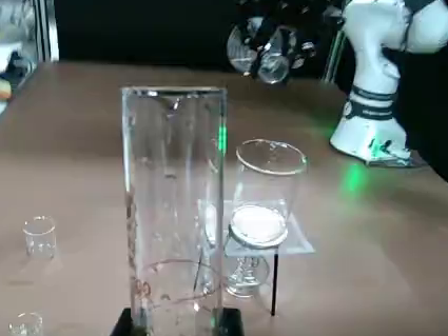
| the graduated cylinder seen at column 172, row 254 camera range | 0.113 metres |
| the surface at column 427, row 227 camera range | 0.889 metres |
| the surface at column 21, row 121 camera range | 1.087 metres |
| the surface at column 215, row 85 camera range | 1.553 metres |
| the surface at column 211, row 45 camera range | 1.663 metres |
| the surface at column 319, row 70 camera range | 1.773 metres |
